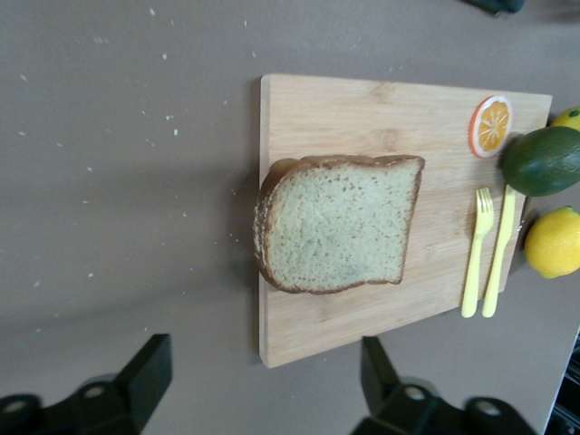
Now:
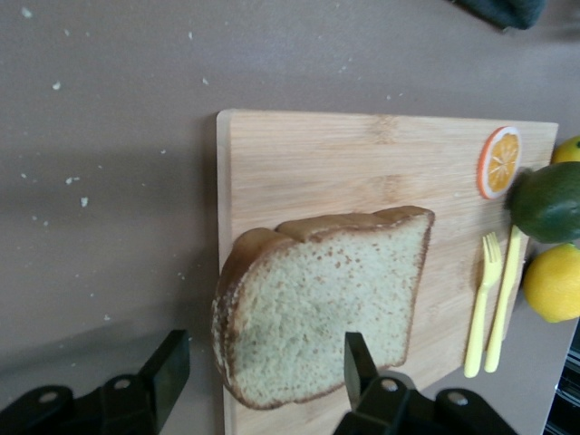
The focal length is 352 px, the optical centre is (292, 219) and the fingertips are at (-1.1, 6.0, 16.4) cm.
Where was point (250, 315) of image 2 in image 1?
[279, 216]
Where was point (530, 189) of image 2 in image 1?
[516, 149]
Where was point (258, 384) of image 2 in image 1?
[284, 270]
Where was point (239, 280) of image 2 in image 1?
[273, 188]
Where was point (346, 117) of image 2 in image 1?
[354, 81]
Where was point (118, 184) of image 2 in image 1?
[196, 122]
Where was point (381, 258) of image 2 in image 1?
[379, 190]
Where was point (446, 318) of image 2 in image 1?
[443, 258]
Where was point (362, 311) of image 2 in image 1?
[364, 230]
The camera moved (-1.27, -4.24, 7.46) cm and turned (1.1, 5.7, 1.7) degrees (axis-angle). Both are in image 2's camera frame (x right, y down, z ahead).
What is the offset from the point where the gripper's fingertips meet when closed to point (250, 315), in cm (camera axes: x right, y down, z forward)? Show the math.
Same point in image 1: (279, 216)
Lens distortion: small
Without the rotation = (279, 216) rotated by (-1.1, -5.7, -1.7) degrees = (244, 224)
Disparity in y = 224 - 315 = -91 px
Pixels from centre = 224 - 219 = 5 px
Depth = (focal length · move down - pixels from centre · move ahead) / disparity = (352 · (-4.24) - 5 · 7.46) / (-91) = (-1492.48 - 37.3) / (-91) = -1529.78 / (-91) = 16.8 cm
Right of the camera = (x - centre x) · depth / focal length = (250 - 292) · 16.8 / 352 = -2.0 cm
Down from the camera = (y - centre y) · depth / focal length = (315 - 219) · 16.8 / 352 = 4.6 cm
From the fingertips = (right, down, depth) - fingertips = (-2.0, 4.6, 16.8) - (-1.1, 6.0, 16.4) = (-0.9, -1.4, 0.4) cm
Between the fingers? maybe
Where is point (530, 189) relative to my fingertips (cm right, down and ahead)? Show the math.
Same point in image 1: (516, 149)
Lens distortion: small
Without the rotation = (516, 149) rotated by (-1.1, -5.7, -1.7) degrees = (467, 154)
Disparity in x = 467 - 530 = -63 px
Pixels from centre = 467 - 292 = 175 px
Depth = (focal length · move right - pixels from centre · move ahead) / disparity = (352 · (-1.27) - 175 · 7.46) / (-63) = (-447.04 - 1305.5) / (-63) = -1752.54 / (-63) = 27.8 cm
Right of the camera ≈ 19.0 cm
Down from the camera ≈ -2.3 cm
From the fingertips = (right, down, depth) - fingertips = (19.0, -2.3, 27.8) - (-1.1, 6.0, 16.4) = (20.1, -8.3, 11.4) cm
Between the fingers? no
